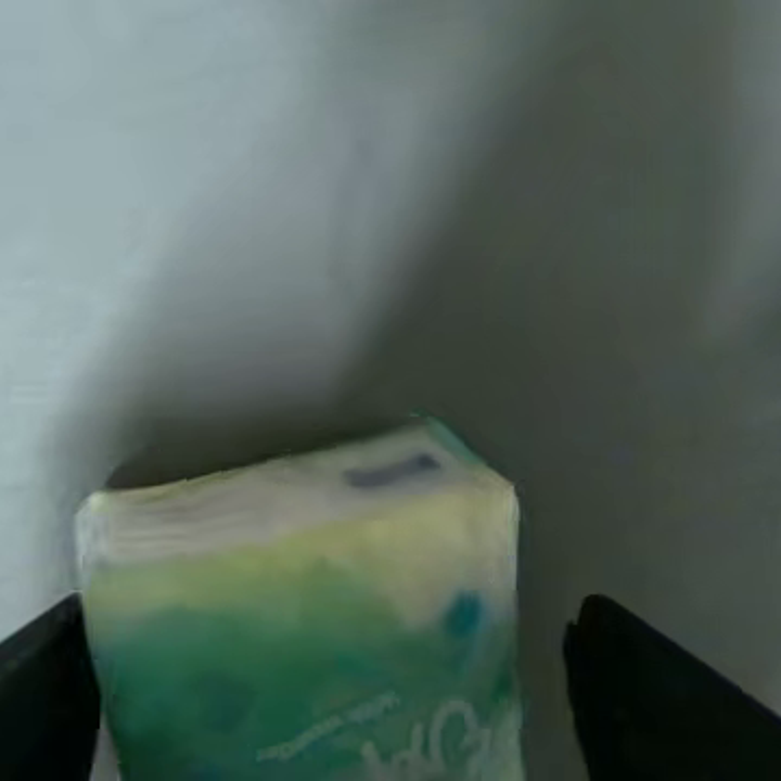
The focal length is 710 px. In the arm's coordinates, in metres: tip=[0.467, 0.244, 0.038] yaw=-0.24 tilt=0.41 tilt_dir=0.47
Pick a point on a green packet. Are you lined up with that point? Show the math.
Green packet: at (298, 578)
Going straight down, the gripper lands at: (322, 640)
Gap right in the image: about -0.007 m
Gap up in the image: about 0.018 m
Image right, in the arm's axes = (cos(yaw), sin(yaw)) = (cos(-0.24), sin(-0.24)) = (0.971, -0.238)
Image up, in the arm's axes = (-sin(yaw), cos(yaw)) = (0.238, 0.971)
Move = gap right * image right + gap up * image up = -0.007 * (0.971, -0.238) + 0.018 * (0.238, 0.971) = (-0.003, 0.019) m
New position = tip + move = (0.467, 0.244) + (-0.003, 0.019) = (0.464, 0.263) m
Length of the move = sqrt((-0.003)^2 + 0.019^2) = 0.019 m
Lined up (within 0.02 m)? 0.019 < 0.02, so yes
